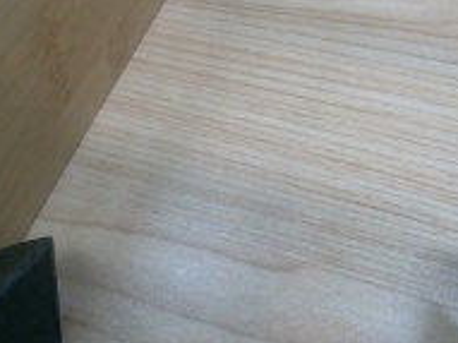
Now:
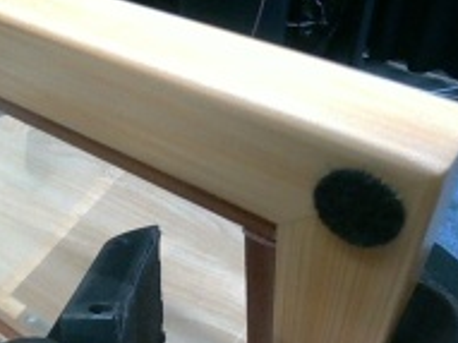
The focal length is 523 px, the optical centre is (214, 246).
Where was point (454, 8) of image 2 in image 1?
out of view
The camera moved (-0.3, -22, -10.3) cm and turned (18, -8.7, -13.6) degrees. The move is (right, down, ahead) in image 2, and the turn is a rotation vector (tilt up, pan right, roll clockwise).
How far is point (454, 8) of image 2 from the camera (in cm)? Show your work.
In image 1: out of view, so can't triangulate
Estimated depth ≈ 173.9 cm
